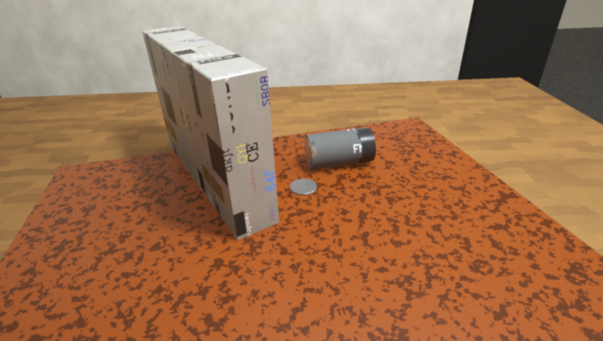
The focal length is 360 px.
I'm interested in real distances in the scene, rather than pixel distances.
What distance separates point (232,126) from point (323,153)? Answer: ~0.12 metres.
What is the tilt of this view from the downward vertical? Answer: ~58°.
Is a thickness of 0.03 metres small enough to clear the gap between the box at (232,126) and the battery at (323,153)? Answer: Yes.
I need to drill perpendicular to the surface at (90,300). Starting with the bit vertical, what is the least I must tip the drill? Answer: ~0°.
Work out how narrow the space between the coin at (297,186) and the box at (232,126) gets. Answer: ~0.03 metres.
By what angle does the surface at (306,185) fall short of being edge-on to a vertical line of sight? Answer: ~90°.
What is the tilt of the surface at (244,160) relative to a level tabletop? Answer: ~90°.
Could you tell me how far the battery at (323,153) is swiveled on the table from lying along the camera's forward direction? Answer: ~79°.
